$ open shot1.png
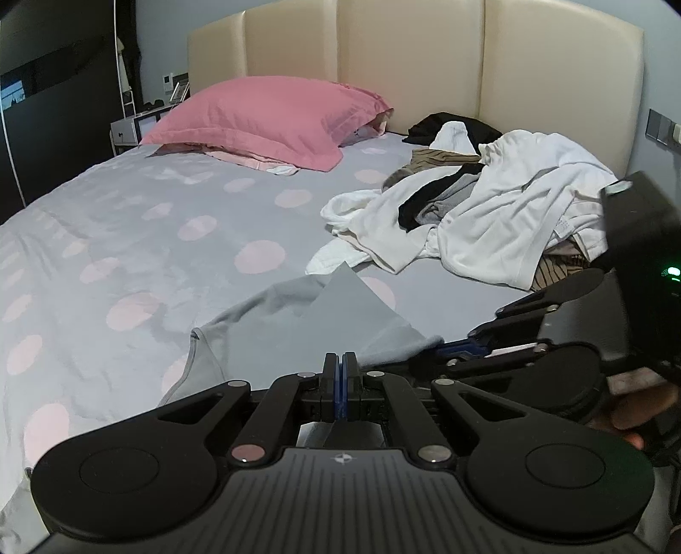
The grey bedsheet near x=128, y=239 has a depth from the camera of 44.2 centimetres.
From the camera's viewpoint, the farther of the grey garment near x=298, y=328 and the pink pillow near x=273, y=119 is the pink pillow.
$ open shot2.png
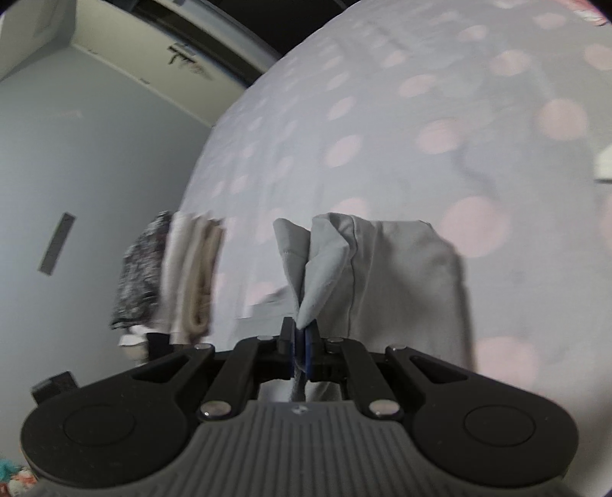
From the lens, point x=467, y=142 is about 29.0 centimetres away.
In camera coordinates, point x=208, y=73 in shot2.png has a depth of 178.7 centimetres.
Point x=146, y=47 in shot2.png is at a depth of 153.5 centimetres.
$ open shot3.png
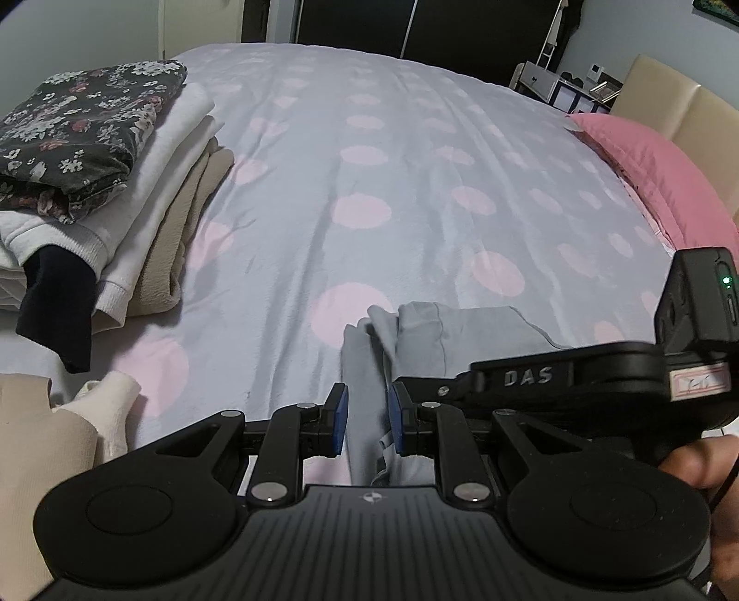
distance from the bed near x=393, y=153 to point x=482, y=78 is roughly 199.5 centimetres
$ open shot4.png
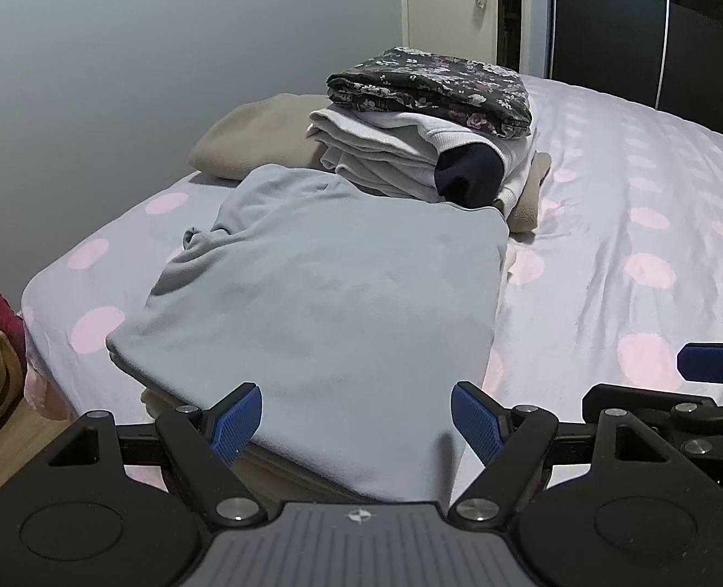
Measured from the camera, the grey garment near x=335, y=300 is 23.6 centimetres away.
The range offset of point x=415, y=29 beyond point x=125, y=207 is 92.5 centimetres.
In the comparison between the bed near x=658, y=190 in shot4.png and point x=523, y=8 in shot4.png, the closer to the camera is the bed near x=658, y=190 in shot4.png.
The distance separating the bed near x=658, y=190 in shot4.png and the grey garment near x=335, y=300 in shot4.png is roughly 65.2 centimetres.
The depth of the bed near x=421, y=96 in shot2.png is 38.1 centimetres.
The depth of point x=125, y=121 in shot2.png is 179.9 centimetres.
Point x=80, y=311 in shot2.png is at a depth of 130.8 centimetres.
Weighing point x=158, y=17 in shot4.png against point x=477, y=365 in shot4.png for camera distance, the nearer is point x=477, y=365 in shot4.png.
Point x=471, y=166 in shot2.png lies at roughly 27.6 centimetres from the camera.
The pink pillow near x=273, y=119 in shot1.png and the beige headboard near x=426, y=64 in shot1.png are 47.5 centimetres apart.
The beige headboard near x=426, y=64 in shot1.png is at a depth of 73.5 centimetres.
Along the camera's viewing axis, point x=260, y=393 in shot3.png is 23.6 centimetres out.
